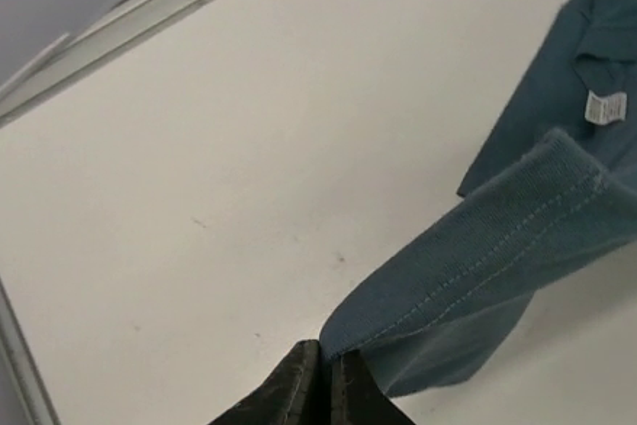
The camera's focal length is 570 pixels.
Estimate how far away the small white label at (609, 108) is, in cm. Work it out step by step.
Physical size ≈ 3.1 cm
Edges: (585, 108), (626, 108)
Size in the image = 626 − 585 = 41 px
Depth = focal length × physical size / size in the image = 570 × 3.1 / 41 = 43.1 cm
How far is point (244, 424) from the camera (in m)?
0.09
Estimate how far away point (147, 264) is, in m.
0.51
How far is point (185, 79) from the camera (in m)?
0.53
